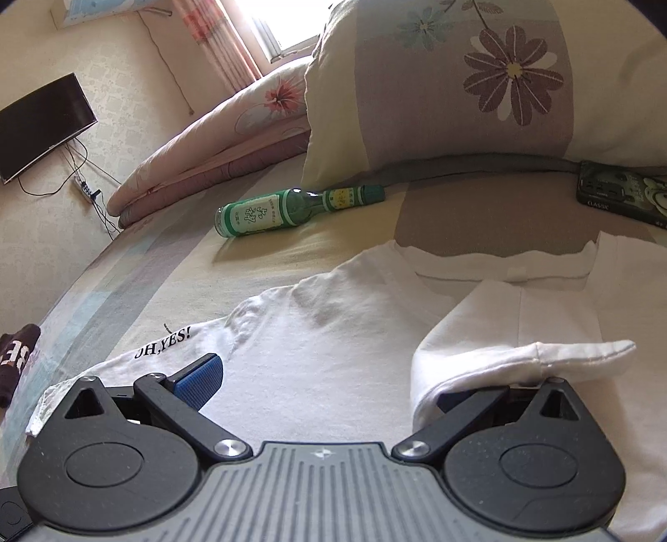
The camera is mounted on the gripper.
The spot at pixel (460, 508) has a depth from the camera of 40 millimeters.
The image puts the spot at pixel (513, 416) at a depth of 76 millimeters.
Judging by eye, the spot at pixel (412, 486) is 46 millimeters from the camera.
Taking depth into account, the spot at pixel (412, 486) and the spot at pixel (167, 405) are 62 millimeters apart.
The distance from the camera to the spot at pixel (218, 513) is 39 millimeters.
The range from the camera to the spot at pixel (179, 408) is 70 millimeters.
Looking through the camera, the spot at pixel (512, 407) is about 76 millimeters away.
